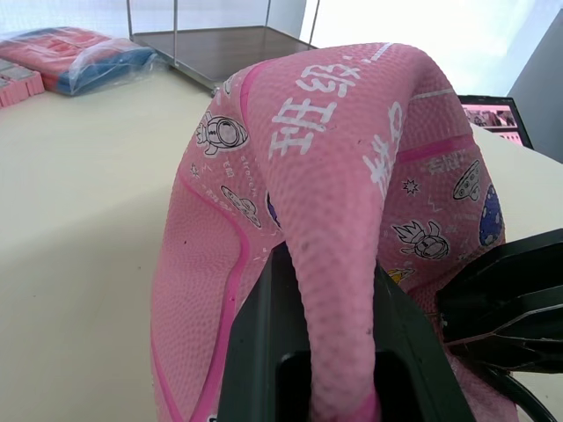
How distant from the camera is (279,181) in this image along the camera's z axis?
0.065 m

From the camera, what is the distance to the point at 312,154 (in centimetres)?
6.2

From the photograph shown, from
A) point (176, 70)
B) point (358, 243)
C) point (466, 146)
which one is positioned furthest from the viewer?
point (176, 70)

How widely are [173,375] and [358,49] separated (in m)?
0.114

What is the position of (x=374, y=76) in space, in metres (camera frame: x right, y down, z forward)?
(0.020, -0.029, 0.076)

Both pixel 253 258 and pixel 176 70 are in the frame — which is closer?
pixel 253 258

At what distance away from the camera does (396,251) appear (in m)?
0.127

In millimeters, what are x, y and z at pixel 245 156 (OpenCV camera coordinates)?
(-11, -16, 104)

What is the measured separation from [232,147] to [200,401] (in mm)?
77

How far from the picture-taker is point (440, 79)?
0.098 m

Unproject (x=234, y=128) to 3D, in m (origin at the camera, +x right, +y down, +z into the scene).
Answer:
(-0.014, -0.024, 0.102)

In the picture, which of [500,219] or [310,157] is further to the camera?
[500,219]

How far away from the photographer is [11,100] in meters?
0.326

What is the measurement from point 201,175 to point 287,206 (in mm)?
68

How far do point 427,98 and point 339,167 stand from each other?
56 mm

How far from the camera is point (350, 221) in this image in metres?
0.058

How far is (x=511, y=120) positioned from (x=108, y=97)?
0.991 m

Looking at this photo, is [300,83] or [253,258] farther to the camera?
[253,258]

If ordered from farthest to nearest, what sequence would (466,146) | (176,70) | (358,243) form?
1. (176,70)
2. (466,146)
3. (358,243)

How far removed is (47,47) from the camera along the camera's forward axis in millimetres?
372

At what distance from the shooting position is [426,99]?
0.099 meters

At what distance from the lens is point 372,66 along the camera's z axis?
79mm

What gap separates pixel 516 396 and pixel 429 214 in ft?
0.247
